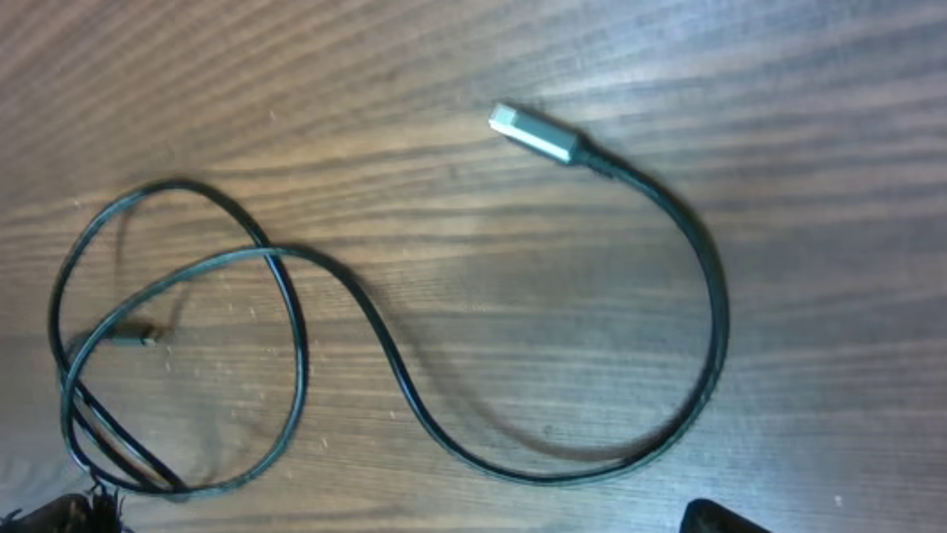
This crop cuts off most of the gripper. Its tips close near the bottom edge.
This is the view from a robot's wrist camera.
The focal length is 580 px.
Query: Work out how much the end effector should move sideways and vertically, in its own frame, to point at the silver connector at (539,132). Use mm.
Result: Go 43 millimeters to the right and 48 millimeters up.
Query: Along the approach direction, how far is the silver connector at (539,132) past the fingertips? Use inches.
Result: Still 4.5 inches.
